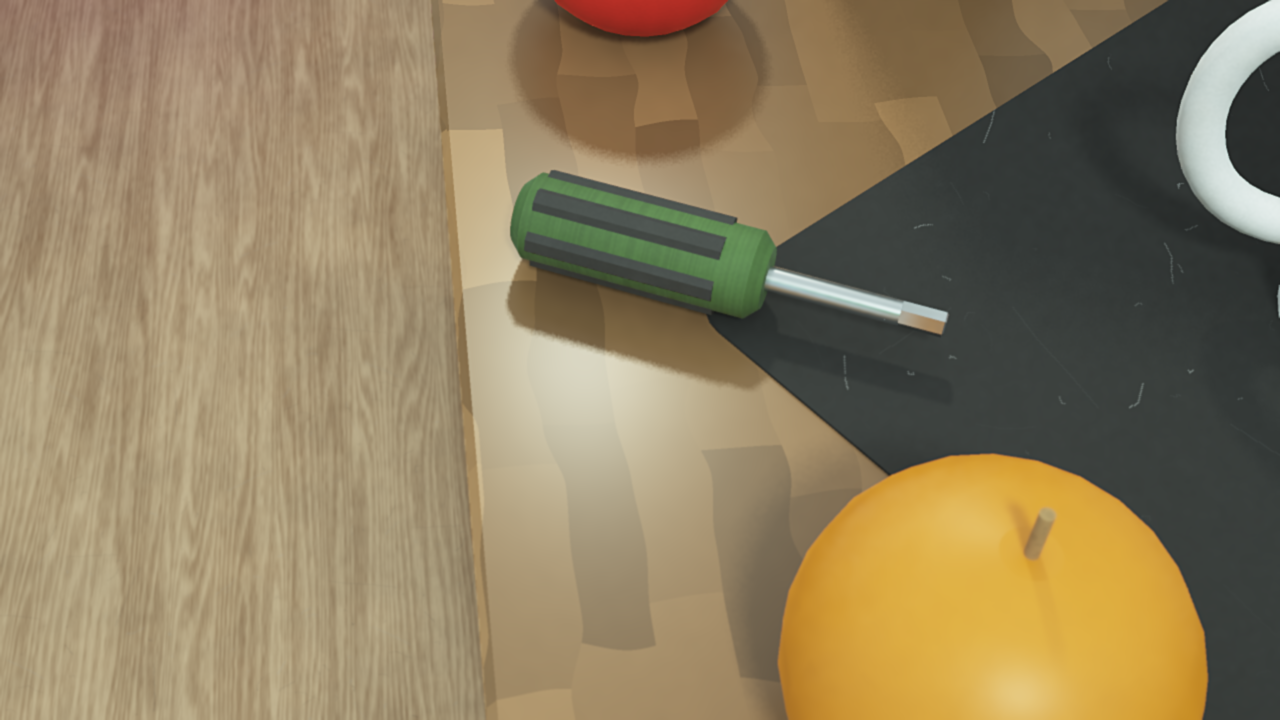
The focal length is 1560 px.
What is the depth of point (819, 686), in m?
0.243
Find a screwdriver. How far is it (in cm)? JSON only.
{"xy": [676, 253], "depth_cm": 33.8}
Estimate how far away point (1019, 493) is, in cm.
24.5
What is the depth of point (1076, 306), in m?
0.358
